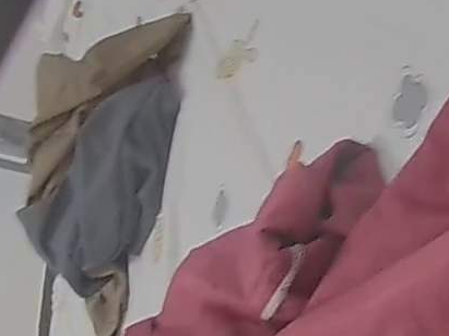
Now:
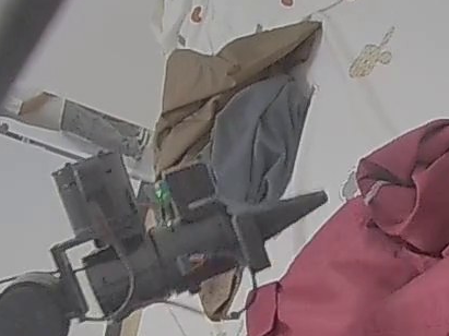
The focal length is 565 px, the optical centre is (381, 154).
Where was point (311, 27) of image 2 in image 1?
[183, 20]
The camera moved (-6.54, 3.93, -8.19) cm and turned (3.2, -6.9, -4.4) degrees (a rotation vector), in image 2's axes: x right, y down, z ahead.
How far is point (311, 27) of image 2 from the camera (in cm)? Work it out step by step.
Match in image 1: (183, 20)
Lens distortion: too large to triangulate
Depth by eye ≈ 91.4 cm
